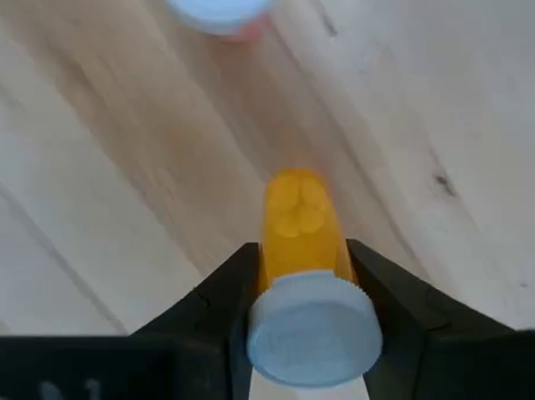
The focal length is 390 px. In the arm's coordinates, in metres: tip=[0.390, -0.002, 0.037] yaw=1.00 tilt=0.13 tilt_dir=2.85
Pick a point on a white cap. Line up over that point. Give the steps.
White cap: pixel (311, 323)
Spot straight below the gripper: (299, 258)
Gap right in the image ≈ -0.001 m
Gap up in the image ≈ 0.003 m
Image right, in the arm's axes = (cos(yaw), sin(yaw)) = (cos(1.00), sin(1.00)) = (0.540, 0.841)
Image up, in the arm's axes = (-sin(yaw), cos(yaw)) = (-0.841, 0.540)
Move = gap right × image right + gap up × image up = -0.001 × (0.540, 0.841) + 0.003 × (-0.841, 0.540) = (-0.003, 0.001) m
New position = tip + move = (0.390, -0.002) + (-0.003, 0.001) = (0.387, -0.001) m
Length of the move = √((-0.003)² + 0.001²) = 0.003 m
Lined up already (within 0.02 m)? 0.003 < 0.02, so yes
